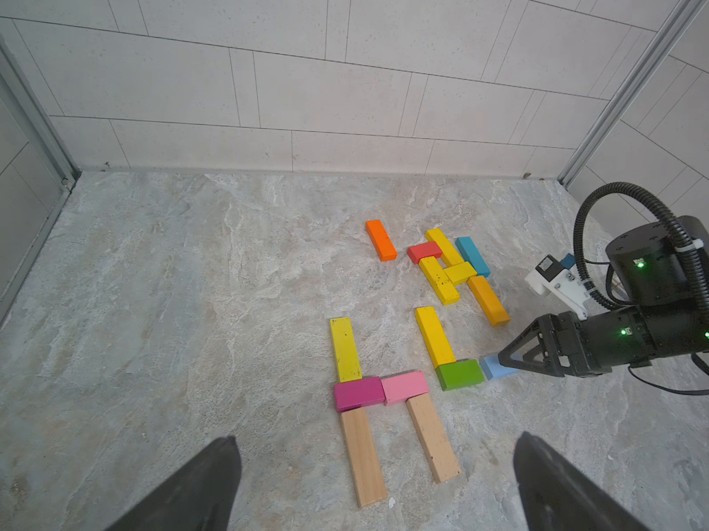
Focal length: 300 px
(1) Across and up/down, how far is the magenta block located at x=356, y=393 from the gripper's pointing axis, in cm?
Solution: Left by 2.6 centimetres, then down by 19.1 centimetres.
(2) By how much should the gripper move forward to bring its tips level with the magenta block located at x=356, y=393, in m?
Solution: 0.199 metres.
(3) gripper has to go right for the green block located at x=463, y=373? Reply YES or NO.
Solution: YES.
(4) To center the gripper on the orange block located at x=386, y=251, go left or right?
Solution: Right.
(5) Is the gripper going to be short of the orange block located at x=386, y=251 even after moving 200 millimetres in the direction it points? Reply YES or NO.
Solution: YES.
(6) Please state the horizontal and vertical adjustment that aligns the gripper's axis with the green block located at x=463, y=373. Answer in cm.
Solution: Right by 11.4 centimetres, then down by 20.1 centimetres.
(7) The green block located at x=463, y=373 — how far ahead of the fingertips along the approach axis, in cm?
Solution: 24.1 centimetres.
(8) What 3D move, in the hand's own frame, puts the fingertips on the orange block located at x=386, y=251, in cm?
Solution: Right by 1.4 centimetres, then down by 10.6 centimetres, then forward by 41.5 centimetres.
